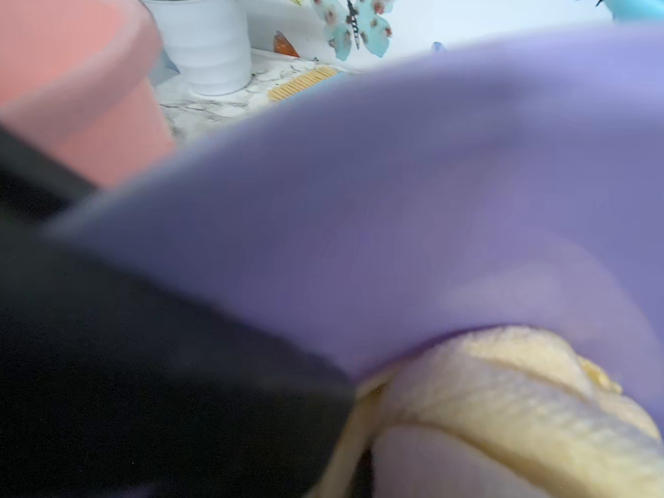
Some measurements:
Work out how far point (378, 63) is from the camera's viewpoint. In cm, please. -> 54
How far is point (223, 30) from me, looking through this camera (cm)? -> 44
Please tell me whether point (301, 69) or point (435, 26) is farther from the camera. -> point (301, 69)
